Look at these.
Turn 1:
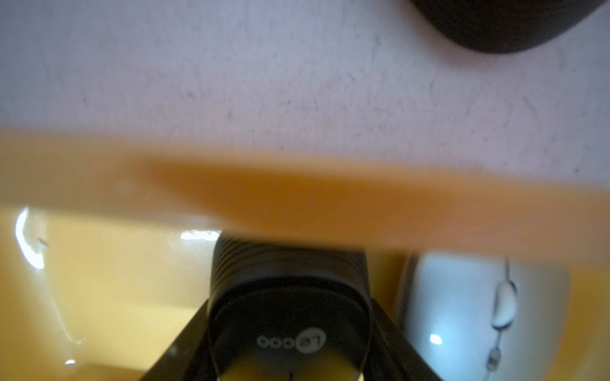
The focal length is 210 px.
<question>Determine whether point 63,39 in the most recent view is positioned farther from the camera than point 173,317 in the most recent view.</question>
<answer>No.</answer>
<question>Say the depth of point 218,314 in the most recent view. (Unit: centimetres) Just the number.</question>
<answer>6.7</answer>
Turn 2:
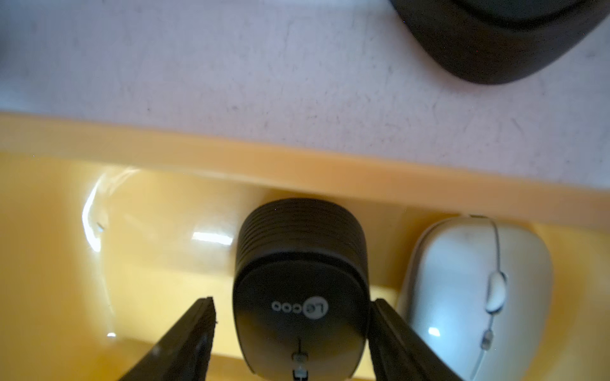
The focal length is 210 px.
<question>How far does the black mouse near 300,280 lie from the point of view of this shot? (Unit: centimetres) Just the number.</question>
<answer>8.1</answer>
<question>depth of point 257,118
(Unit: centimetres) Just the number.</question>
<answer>9.4</answer>
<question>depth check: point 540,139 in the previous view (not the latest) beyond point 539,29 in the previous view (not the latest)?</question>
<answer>Yes.</answer>
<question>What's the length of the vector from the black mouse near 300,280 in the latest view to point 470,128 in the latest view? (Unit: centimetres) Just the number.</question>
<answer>9.2</answer>
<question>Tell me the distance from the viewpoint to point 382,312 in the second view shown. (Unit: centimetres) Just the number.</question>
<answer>8.1</answer>
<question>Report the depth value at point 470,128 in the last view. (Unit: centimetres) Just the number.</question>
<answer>9.0</answer>
